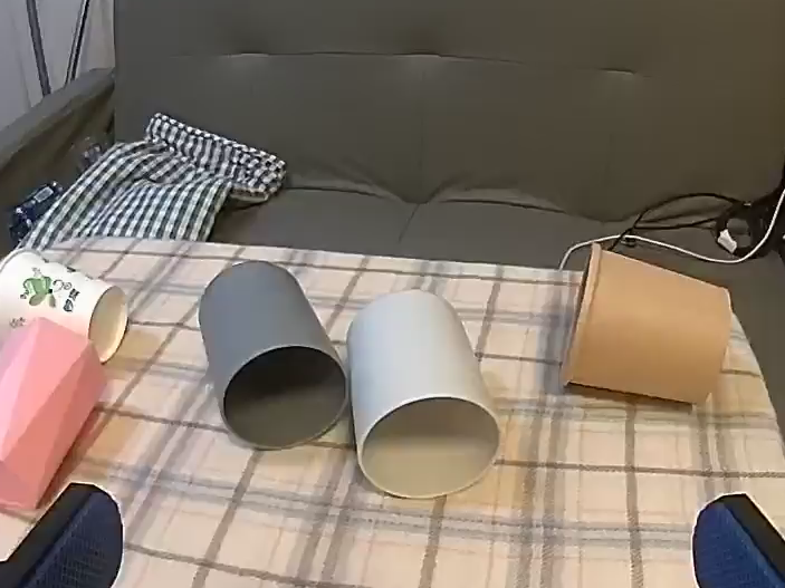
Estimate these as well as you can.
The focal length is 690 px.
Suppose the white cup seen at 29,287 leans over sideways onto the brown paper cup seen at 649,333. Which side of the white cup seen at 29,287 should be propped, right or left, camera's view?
right
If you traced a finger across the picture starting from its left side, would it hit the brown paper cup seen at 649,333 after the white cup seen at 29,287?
yes
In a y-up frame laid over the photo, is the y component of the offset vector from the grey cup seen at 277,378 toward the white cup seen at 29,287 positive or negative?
positive
